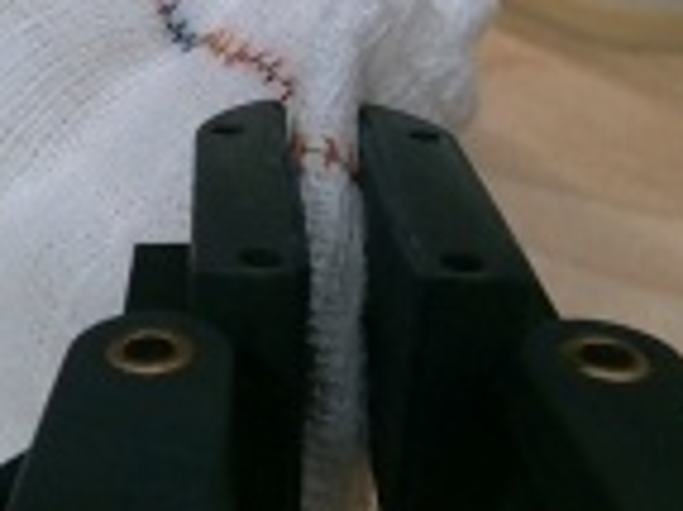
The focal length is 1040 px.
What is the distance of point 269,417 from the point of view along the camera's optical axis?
7.8 cm

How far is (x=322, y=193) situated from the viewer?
9.7 cm

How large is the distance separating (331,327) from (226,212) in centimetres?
1.7

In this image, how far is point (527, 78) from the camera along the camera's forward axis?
180 millimetres

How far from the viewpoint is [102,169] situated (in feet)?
0.345

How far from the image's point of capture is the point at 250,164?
0.292ft

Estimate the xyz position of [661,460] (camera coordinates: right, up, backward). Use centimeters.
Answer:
(1.8, -1.2, -6.4)

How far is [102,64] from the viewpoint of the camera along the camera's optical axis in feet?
0.370

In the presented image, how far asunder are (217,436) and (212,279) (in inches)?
0.60

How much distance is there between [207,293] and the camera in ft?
0.245

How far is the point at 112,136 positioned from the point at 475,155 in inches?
3.10

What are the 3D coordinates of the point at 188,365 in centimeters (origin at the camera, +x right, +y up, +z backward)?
(-1.0, -0.7, -6.8)

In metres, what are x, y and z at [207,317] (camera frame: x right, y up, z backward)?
(-0.010, -0.004, -0.075)

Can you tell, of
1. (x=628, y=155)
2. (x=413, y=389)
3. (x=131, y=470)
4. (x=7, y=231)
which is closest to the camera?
(x=131, y=470)

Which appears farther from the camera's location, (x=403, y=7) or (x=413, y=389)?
(x=403, y=7)

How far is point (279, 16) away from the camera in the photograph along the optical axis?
0.116 m

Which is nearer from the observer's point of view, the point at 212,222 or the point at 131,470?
the point at 131,470

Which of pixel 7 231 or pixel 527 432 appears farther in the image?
pixel 7 231

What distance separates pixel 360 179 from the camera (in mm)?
97

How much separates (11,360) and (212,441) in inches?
1.79

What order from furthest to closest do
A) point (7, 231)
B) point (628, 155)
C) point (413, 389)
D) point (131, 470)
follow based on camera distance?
point (628, 155), point (7, 231), point (413, 389), point (131, 470)

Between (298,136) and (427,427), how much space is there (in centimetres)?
3.4

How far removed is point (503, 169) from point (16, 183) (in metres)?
0.087
